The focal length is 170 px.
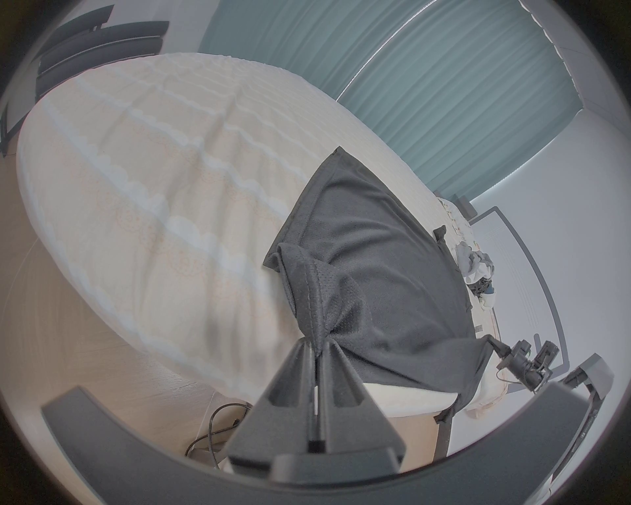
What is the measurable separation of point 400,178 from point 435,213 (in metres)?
0.337

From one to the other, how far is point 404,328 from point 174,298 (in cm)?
22.9

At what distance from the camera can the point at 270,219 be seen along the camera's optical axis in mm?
152

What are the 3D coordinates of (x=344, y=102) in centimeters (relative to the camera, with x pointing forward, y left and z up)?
(117.9, -25.4, 130.6)

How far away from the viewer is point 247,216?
0.138m

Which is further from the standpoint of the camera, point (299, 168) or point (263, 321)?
point (299, 168)

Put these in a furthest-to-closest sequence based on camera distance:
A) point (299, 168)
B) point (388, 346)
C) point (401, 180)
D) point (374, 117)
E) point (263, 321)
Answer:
point (374, 117) > point (401, 180) > point (299, 168) > point (388, 346) > point (263, 321)

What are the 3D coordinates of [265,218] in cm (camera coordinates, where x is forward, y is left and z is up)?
(14.9, 4.4, 3.1)

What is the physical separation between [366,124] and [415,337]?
67.05 inches

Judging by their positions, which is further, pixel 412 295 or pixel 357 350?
pixel 412 295

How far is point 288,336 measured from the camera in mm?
113

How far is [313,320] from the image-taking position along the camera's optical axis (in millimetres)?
88

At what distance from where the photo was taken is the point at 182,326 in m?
0.081

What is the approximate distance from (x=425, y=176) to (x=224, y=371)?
2.010 metres

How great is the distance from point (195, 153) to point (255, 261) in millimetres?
124

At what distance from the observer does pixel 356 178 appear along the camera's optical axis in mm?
276

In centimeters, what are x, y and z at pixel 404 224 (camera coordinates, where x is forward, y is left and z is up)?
(32.9, -18.5, 5.9)

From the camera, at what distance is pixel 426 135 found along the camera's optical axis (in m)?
1.187

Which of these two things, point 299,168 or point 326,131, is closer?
point 299,168

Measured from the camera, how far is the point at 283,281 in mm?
110

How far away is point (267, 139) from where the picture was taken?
0.209 meters

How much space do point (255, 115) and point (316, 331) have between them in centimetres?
31.8

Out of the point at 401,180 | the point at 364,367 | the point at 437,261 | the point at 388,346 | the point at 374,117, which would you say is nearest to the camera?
the point at 364,367
